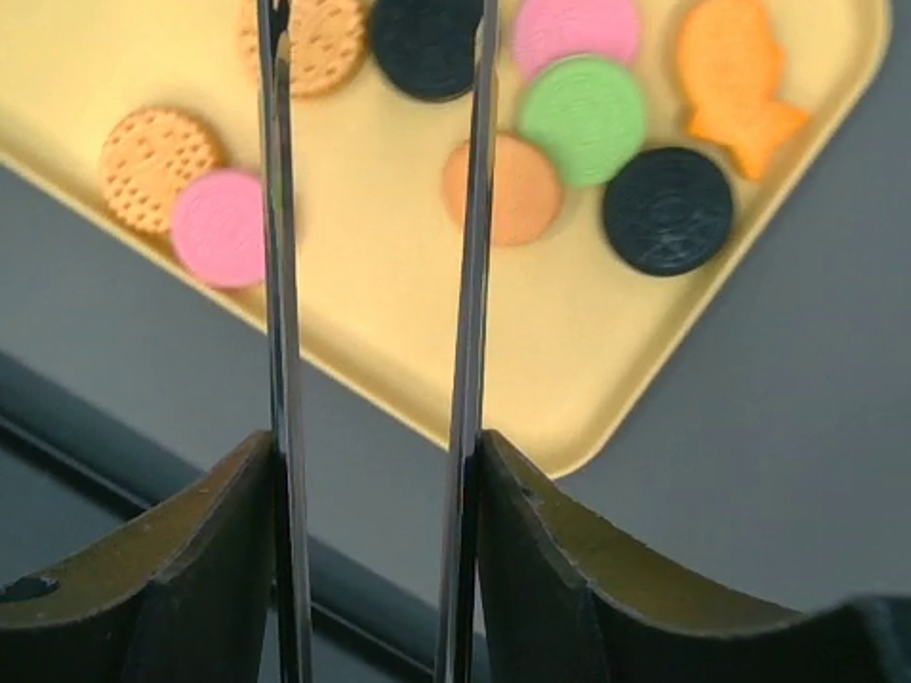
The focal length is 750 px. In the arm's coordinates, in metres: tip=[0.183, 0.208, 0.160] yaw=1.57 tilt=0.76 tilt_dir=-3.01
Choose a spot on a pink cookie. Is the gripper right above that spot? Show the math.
Pink cookie: at (578, 12)
Going straight down, the gripper lands at: (426, 349)
Gap right in the image: about 0.053 m
Gap up in the image: about 0.121 m
Image right, in the arm's axes = (cos(yaw), sin(yaw)) = (cos(1.57), sin(1.57)) = (0.001, 1.000)
Image up, in the arm's axes = (-sin(yaw), cos(yaw)) = (-1.000, 0.001)
Move = gap right * image right + gap up * image up = 0.053 * (0.001, 1.000) + 0.121 * (-1.000, 0.001) = (-0.121, 0.053) m
Goal = tip + move = (0.183, 0.208) + (-0.121, 0.053) = (0.062, 0.261) m
Length of the move = sqrt((-0.121)^2 + 0.053^2) = 0.132 m
Lined up (within 0.02 m)? 0.132 >= 0.02, so no
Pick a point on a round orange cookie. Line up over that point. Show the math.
Round orange cookie: at (159, 145)
Going straight down, the gripper lands at: (426, 349)
Gap right in the image: about -0.101 m
Gap up in the image: about 0.077 m
Image right, in the arm's axes = (cos(yaw), sin(yaw)) = (cos(1.57), sin(1.57)) = (0.001, 1.000)
Image up, in the arm's axes = (-sin(yaw), cos(yaw)) = (-1.000, 0.001)
Move = gap right * image right + gap up * image up = -0.101 * (0.001, 1.000) + 0.077 * (-1.000, 0.001) = (-0.077, -0.101) m
Goal = tip + move = (0.183, 0.208) + (-0.077, -0.101) = (0.106, 0.107) m
Length of the move = sqrt((-0.077)^2 + (-0.101)^2) = 0.127 m
Lined up to begin with (within 0.02 m)? 0.127 >= 0.02, so no
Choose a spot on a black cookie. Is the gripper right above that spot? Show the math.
Black cookie: at (668, 206)
Going straight down, the gripper lands at: (426, 349)
Gap right in the image: about 0.086 m
Gap up in the image: about 0.054 m
Image right, in the arm's axes = (cos(yaw), sin(yaw)) = (cos(1.57), sin(1.57)) = (0.001, 1.000)
Image up, in the arm's axes = (-sin(yaw), cos(yaw)) = (-1.000, 0.001)
Move = gap right * image right + gap up * image up = 0.086 * (0.001, 1.000) + 0.054 * (-1.000, 0.001) = (-0.054, 0.086) m
Goal = tip + move = (0.183, 0.208) + (-0.054, 0.086) = (0.129, 0.294) m
Length of the move = sqrt((-0.054)^2 + 0.086^2) = 0.102 m
Lined up (within 0.02 m)? 0.102 >= 0.02, so no
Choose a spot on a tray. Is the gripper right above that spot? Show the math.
Tray: at (86, 0)
Going straight down, the gripper lands at: (426, 349)
Gap right in the image: about -0.132 m
Gap up in the image: about 0.133 m
Image right, in the arm's axes = (cos(yaw), sin(yaw)) = (cos(1.57), sin(1.57)) = (0.001, 1.000)
Image up, in the arm's axes = (-sin(yaw), cos(yaw)) = (-1.000, 0.001)
Move = gap right * image right + gap up * image up = -0.132 * (0.001, 1.000) + 0.133 * (-1.000, 0.001) = (-0.133, -0.132) m
Goal = tip + move = (0.183, 0.208) + (-0.133, -0.132) = (0.050, 0.076) m
Length of the move = sqrt((-0.133)^2 + (-0.132)^2) = 0.187 m
Lined up (within 0.02 m)? 0.187 >= 0.02, so no
